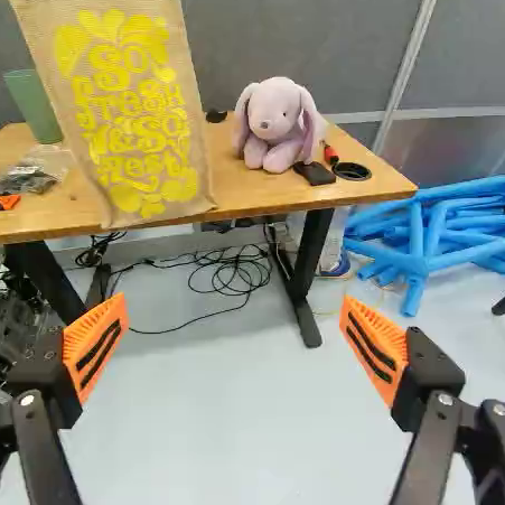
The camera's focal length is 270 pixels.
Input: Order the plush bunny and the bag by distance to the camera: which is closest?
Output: the bag
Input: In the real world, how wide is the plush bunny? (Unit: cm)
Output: around 19.1 cm
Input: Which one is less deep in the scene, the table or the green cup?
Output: the table
